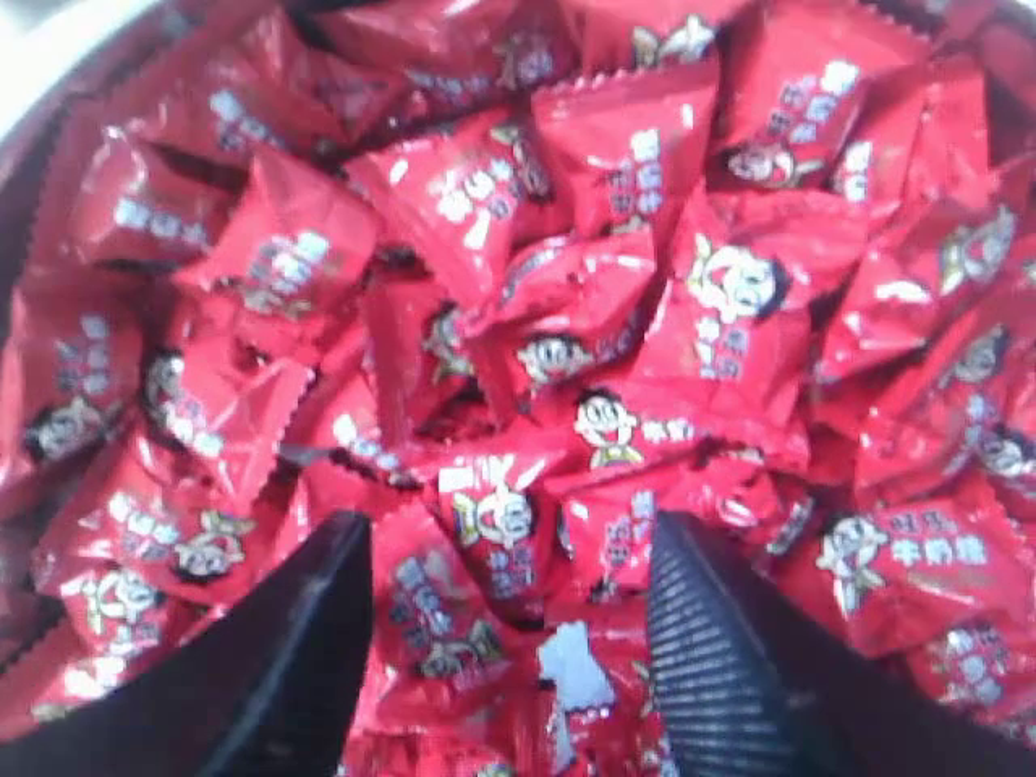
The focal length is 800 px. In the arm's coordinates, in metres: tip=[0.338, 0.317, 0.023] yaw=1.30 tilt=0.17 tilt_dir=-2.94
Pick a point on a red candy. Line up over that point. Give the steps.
Red candy: pixel (497, 522)
Going straight down, the gripper lands at: (517, 524)
Error right in the image: about -0.003 m
Error up in the image: about 0.001 m
Image right, in the arm's axes = (cos(yaw), sin(yaw)) = (cos(1.30), sin(1.30)) = (0.267, 0.964)
Image up, in the arm's axes = (-sin(yaw), cos(yaw)) = (-0.964, 0.267)
Move = error right * image right + error up * image up = -0.003 * (0.267, 0.964) + 0.001 * (-0.964, 0.267) = (-0.002, -0.003) m
New position = tip + move = (0.338, 0.317) + (-0.002, -0.003) = (0.336, 0.314) m
Length of the move = sqrt((-0.002)^2 + (-0.003)^2) = 0.004 m
Lined up already (within 0.02 m)? 0.004 < 0.02, so yes
